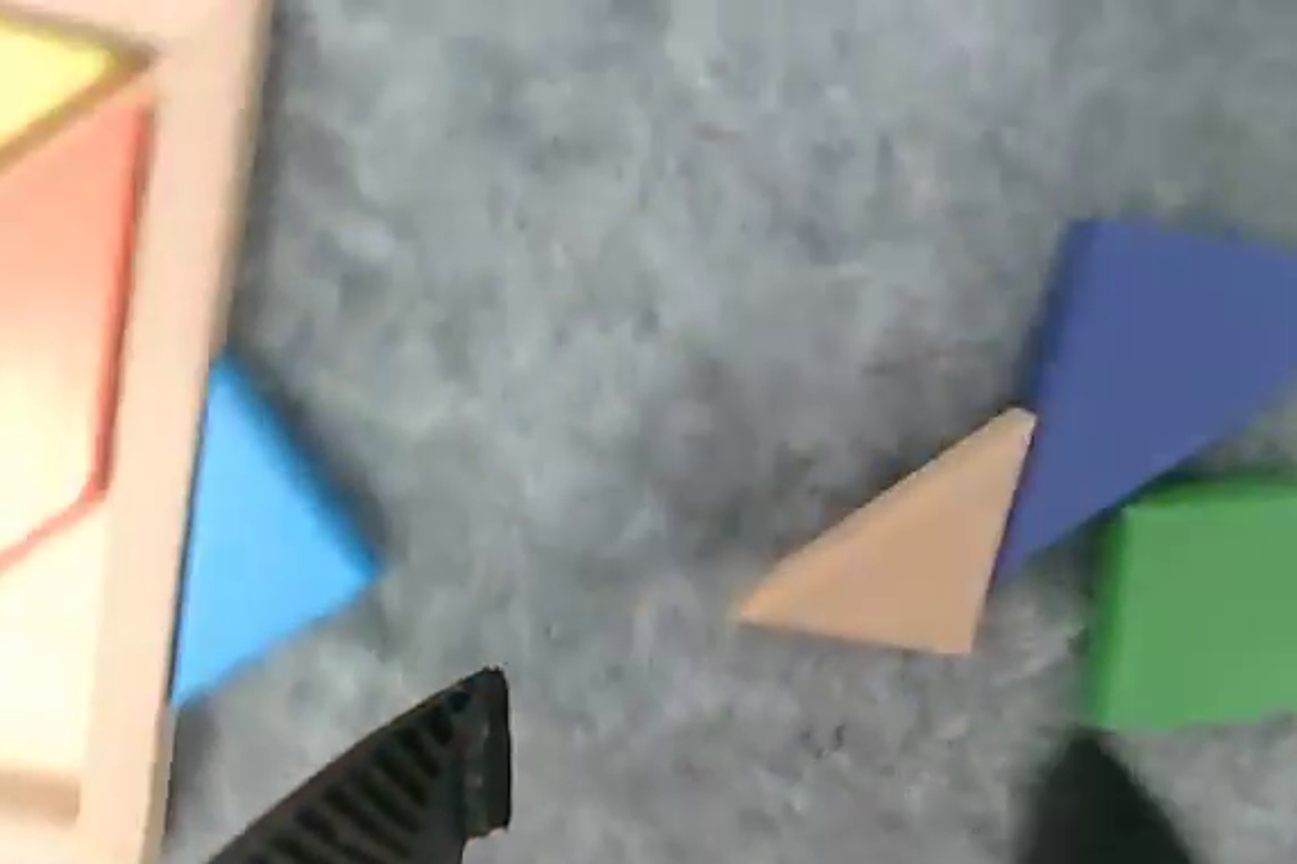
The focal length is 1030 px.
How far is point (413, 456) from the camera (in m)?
0.144
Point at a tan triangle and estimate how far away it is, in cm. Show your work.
Location: (901, 558)
Endpoints: (873, 497), (971, 644)
Apparent span = √((971 - 873)² + (644 - 497)²) = 177 px
True span ≈ 2.6 cm
Distance from the camera = focal length × true span / apparent span = 1030 × 2.6 / 177 = 15.1 cm
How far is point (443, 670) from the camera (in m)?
0.155
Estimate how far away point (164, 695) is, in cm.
14.8
